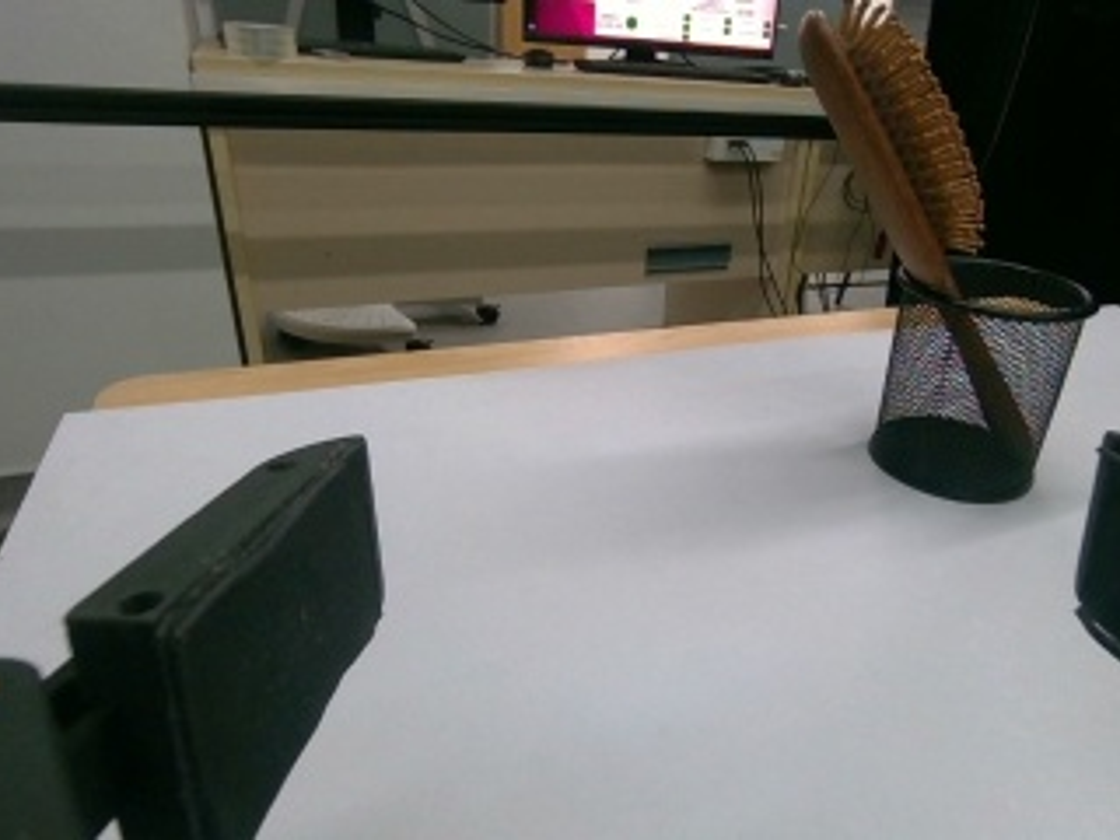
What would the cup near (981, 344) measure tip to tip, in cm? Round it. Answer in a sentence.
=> Along its longest axis, the cup near (981, 344) measures 12 centimetres.
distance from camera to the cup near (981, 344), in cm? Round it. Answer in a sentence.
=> The depth of the cup near (981, 344) is 33 centimetres.
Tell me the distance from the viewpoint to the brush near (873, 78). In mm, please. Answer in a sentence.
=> The brush near (873, 78) appears at a camera distance of 301 millimetres.
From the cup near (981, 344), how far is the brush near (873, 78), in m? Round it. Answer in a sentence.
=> A string stretched from the cup near (981, 344) to the brush near (873, 78) would measure 0.12 metres.
